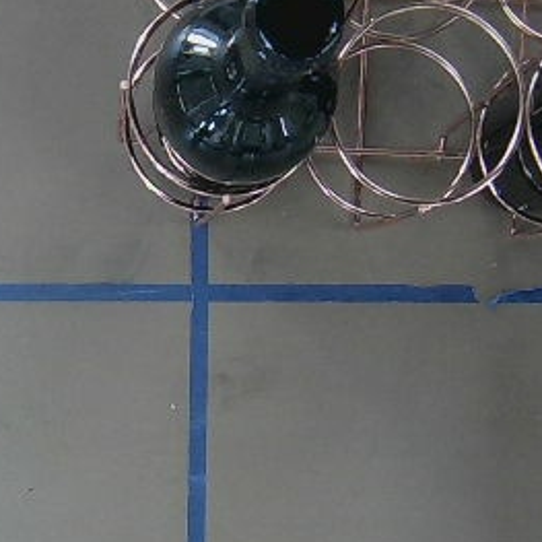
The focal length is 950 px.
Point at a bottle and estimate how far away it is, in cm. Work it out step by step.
Pixel: (260, 99)
Edges: (155, 76), (332, 76)
Span in pixels = 332 - 155 = 177 px
Physical span ≈ 6.6 cm
Depth = focal length · physical span / span in pixels = 950 · 6.6 / 177 = 35.4 cm
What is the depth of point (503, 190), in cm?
47.7
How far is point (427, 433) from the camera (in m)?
0.533
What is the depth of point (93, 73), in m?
0.515
